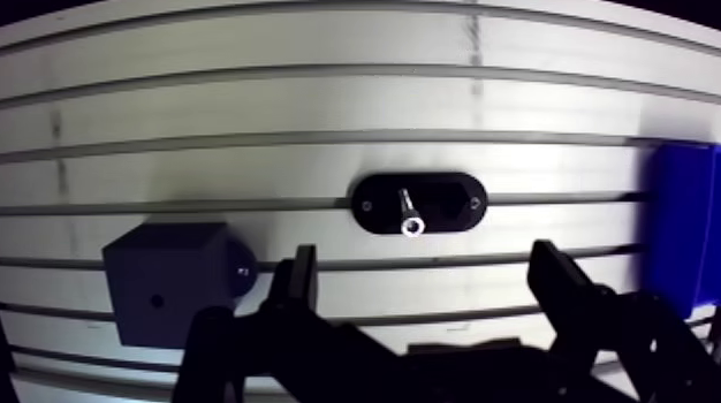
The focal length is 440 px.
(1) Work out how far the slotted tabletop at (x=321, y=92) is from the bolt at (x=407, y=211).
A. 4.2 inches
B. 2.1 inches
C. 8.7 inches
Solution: A
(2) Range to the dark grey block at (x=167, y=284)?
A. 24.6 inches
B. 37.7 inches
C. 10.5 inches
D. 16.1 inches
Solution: C
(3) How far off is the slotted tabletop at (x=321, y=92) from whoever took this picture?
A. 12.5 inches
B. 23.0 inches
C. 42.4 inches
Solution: A
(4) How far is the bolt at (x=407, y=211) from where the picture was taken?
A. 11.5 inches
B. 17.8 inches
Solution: A
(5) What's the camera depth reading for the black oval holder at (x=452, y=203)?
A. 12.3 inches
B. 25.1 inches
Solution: A
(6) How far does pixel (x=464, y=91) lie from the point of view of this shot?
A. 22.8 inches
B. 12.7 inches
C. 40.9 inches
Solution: B
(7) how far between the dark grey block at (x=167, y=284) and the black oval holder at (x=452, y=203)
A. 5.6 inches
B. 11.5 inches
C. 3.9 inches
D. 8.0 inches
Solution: D
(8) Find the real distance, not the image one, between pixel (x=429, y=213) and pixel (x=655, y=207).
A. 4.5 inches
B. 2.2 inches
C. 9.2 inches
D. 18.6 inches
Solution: C
